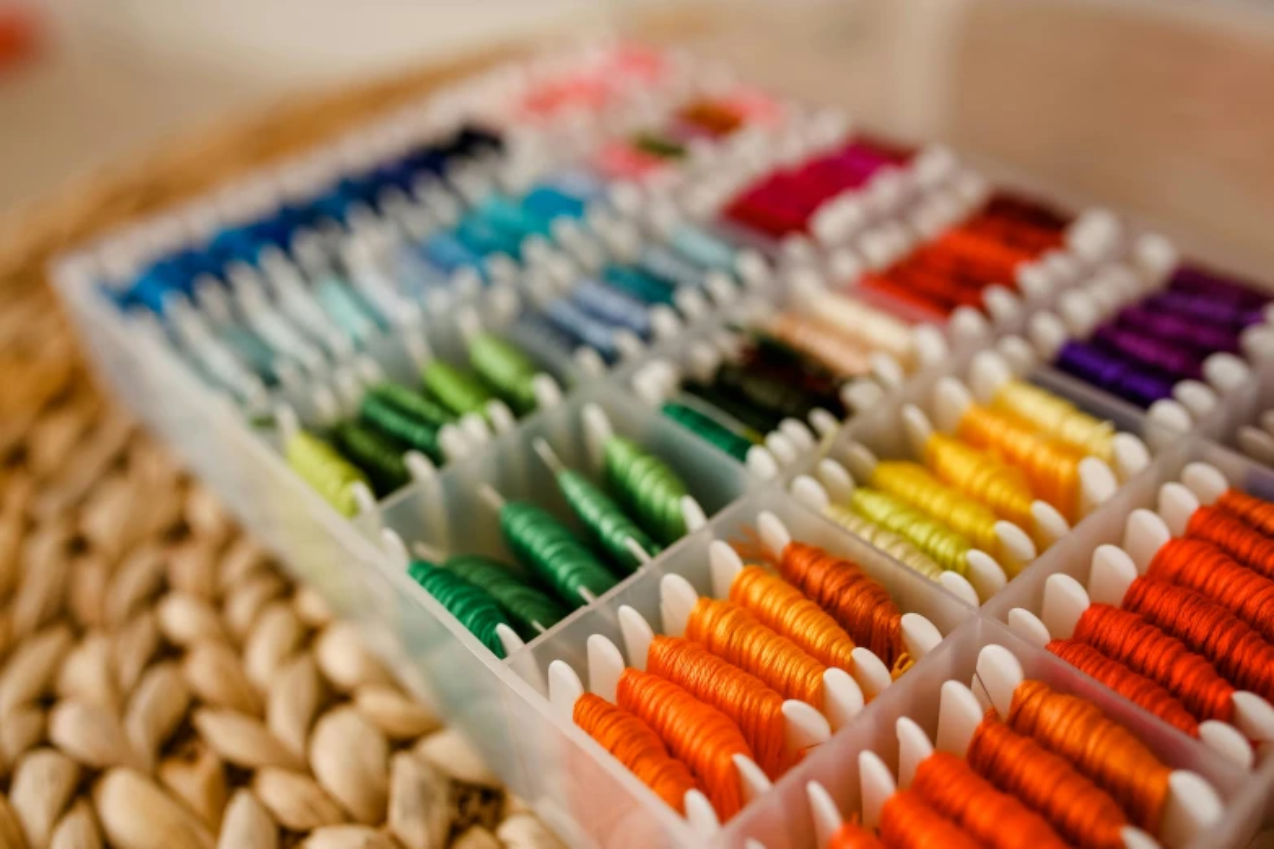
Could you work out the distance between the orange thread bobbin seen at <1094, 748> and the green thread bobbin seen at <510, 594> in cm? No need to be exact. Number only.
10

Okay, the green thread bobbin seen at <510, 594> versus the orange thread bobbin seen at <1094, 748>: which one's closer to the camera?
orange thread bobbin

